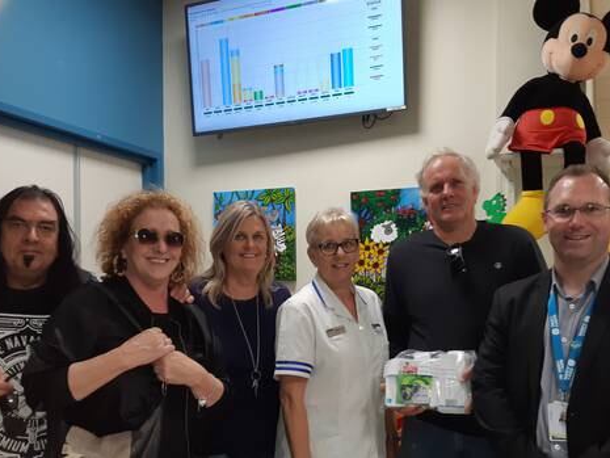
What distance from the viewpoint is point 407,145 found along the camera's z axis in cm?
319

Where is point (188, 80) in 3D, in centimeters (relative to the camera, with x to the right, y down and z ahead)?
(-78, -99, 368)

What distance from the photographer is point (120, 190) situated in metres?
3.50

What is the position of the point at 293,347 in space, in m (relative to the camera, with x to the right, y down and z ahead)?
(-0.04, 0.37, 1.74)

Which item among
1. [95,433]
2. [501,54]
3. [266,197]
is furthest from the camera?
[266,197]

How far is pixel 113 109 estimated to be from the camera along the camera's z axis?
3333mm

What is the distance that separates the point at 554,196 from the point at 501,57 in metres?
1.53

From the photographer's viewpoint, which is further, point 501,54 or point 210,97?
point 210,97

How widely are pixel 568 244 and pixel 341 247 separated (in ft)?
2.29

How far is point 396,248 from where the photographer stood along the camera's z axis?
2071 mm

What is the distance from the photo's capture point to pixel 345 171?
333 centimetres

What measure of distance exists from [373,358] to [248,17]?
234cm

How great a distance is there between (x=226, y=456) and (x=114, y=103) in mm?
2366

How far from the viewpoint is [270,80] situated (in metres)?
3.33

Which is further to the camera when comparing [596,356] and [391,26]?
[391,26]

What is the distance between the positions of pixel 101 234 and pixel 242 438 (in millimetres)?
786

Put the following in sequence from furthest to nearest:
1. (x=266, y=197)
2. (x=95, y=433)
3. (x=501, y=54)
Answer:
(x=266, y=197)
(x=501, y=54)
(x=95, y=433)

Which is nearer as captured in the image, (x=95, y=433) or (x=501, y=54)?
(x=95, y=433)

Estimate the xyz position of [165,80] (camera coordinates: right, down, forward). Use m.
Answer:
(-0.96, -1.02, 3.79)

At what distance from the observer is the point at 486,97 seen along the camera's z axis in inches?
119

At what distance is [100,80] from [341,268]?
215 centimetres

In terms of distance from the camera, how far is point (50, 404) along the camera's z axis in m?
1.35

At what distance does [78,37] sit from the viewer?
3081mm
